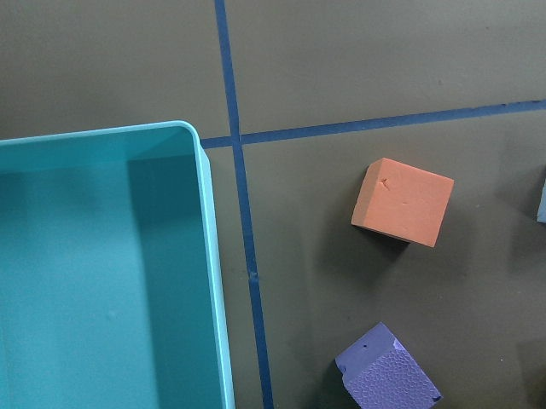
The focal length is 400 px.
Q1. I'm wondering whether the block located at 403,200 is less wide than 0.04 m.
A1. No

